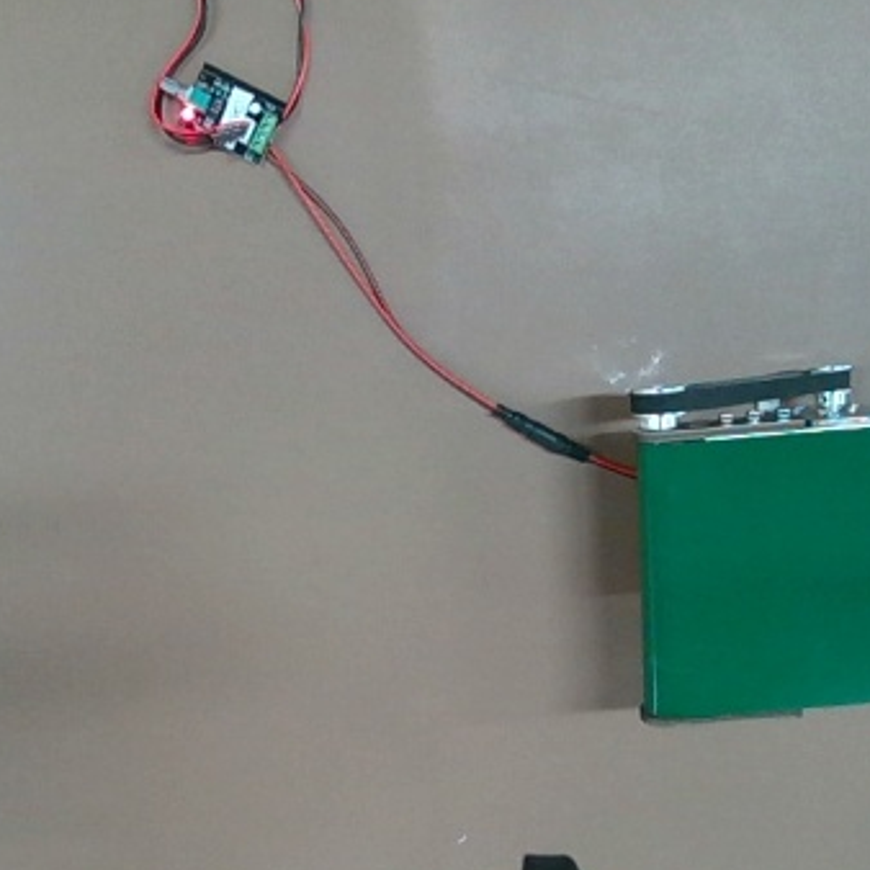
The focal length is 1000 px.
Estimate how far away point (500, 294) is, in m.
0.554
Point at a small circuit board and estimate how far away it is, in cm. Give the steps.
Location: (227, 106)
Edges: (185, 90), (275, 135)
Size in the image = √((275 - 185)² + (135 - 90)²) = 101 px
Real size ≈ 5.3 cm
Depth = focal length · real size / size in the image = 1000 · 5.3 / 101 = 52.5 cm
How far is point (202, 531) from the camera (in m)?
0.583
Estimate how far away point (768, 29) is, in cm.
52.3
